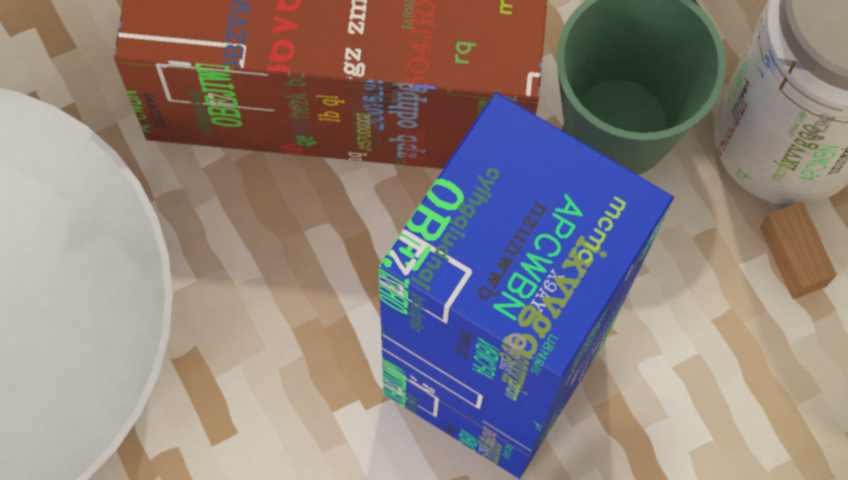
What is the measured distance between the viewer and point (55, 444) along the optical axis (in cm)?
71.7

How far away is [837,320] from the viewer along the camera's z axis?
753 mm

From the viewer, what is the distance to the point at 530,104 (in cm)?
68.7

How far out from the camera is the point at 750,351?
29.45 inches

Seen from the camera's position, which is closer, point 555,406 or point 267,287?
point 555,406

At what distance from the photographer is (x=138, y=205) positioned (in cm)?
71.8

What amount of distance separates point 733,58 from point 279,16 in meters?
0.222

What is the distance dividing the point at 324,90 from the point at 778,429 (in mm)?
241

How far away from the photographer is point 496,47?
68.6 cm

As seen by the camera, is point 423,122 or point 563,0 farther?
point 563,0

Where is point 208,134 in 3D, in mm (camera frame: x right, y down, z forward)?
(-94, -46, 756)

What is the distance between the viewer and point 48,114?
28.59 inches

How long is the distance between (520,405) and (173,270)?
0.209m

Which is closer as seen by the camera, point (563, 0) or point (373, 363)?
point (373, 363)

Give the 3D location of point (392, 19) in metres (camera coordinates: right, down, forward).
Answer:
(-0.013, -0.088, 0.689)

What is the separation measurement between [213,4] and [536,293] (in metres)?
0.214

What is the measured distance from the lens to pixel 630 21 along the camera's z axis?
0.736m
